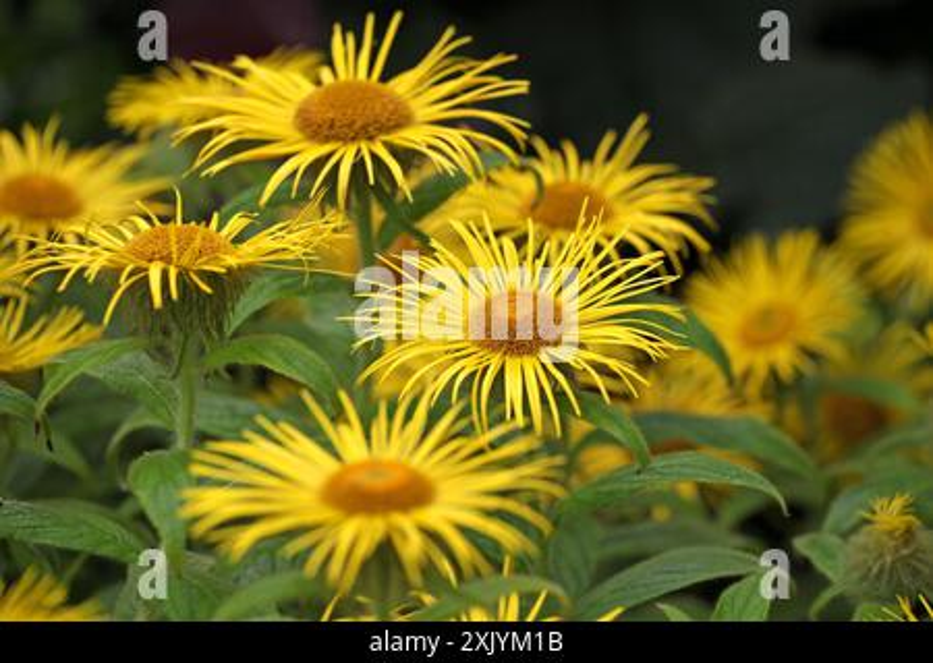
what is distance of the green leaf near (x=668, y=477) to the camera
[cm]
Around 64.2 cm
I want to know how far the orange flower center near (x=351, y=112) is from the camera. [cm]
Around 66.8 cm
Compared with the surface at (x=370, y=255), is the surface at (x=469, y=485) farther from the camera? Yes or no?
No
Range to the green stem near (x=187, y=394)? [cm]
Around 63.6 cm
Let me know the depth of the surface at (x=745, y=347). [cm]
Around 83.2 cm
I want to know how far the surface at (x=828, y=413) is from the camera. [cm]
Around 86.7 cm
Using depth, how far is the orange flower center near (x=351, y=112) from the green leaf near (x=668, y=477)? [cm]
Around 11.6 cm
